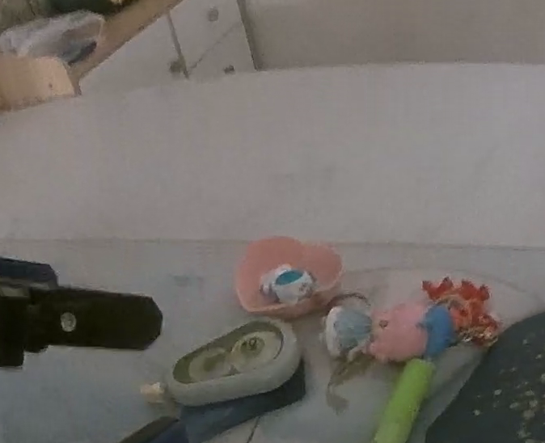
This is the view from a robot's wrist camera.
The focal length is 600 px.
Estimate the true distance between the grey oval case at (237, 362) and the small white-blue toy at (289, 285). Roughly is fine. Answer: 0.06 m.
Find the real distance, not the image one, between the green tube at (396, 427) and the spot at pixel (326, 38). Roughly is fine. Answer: 1.16 m.
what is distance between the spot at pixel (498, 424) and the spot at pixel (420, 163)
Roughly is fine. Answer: 0.25 m.
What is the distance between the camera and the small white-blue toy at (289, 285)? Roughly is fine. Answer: 0.36 m.
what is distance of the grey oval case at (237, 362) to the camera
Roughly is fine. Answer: 0.34 m.
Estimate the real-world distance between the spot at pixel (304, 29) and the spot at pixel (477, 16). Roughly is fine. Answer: 0.38 m.
